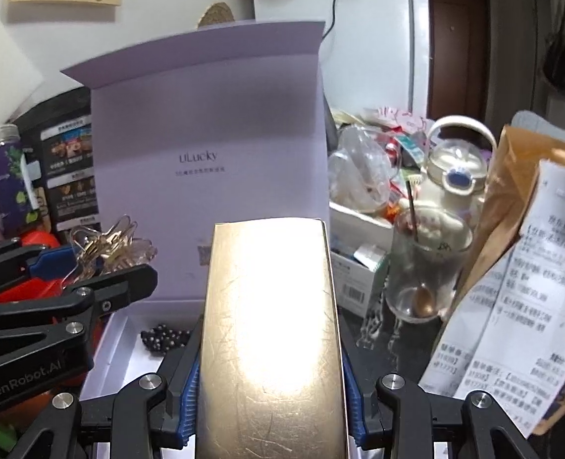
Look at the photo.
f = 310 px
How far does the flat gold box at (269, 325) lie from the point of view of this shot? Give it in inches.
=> About 3.7 in from the camera.
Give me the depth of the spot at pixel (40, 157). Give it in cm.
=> Approximately 25.1 cm.
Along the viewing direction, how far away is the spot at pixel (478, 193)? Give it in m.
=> Its depth is about 0.312 m.
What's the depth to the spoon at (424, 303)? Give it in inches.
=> Roughly 12.4 in from the viewpoint.
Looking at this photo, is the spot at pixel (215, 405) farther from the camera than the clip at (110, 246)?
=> no
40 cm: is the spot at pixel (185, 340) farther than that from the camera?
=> no
